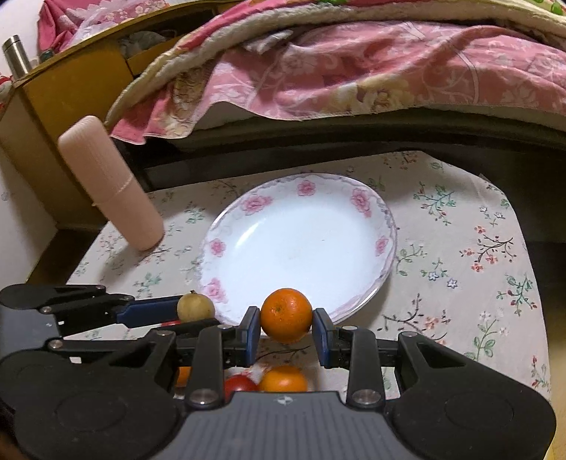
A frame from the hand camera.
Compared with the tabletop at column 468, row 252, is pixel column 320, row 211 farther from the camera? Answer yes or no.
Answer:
Yes
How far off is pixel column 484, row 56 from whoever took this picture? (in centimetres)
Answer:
It's roughly 18.0 cm from the lens.
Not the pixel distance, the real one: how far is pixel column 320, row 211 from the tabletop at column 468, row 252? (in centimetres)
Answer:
roughly 15.0 cm
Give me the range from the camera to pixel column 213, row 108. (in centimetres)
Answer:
Depth: 30.1 cm.
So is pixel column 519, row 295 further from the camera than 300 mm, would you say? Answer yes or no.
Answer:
No
